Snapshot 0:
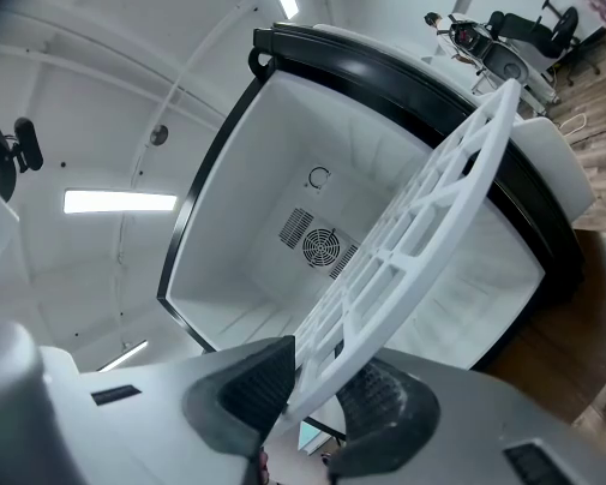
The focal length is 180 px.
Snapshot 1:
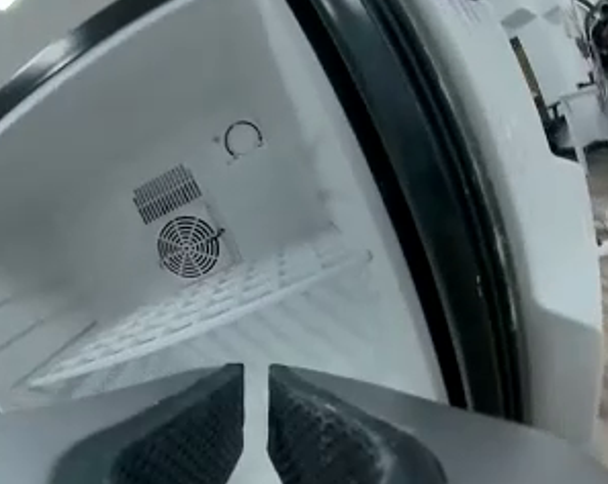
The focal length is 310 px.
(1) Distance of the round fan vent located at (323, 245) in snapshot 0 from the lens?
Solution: Approx. 0.383 metres
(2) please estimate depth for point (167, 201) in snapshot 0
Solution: Approx. 1.798 metres
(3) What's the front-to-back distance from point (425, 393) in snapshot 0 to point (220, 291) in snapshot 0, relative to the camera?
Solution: Approx. 0.306 metres
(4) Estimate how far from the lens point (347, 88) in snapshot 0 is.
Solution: Approx. 0.147 metres
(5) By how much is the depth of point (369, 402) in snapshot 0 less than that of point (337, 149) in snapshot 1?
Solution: 0.103 metres
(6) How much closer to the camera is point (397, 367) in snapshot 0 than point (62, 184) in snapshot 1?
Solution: 0.239 metres
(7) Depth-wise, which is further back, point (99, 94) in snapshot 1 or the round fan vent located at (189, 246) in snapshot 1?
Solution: The round fan vent located at (189, 246) in snapshot 1
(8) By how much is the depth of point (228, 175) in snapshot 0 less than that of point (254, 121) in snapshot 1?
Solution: 0.112 metres
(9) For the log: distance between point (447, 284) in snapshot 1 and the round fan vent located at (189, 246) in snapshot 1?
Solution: Approx. 0.303 metres
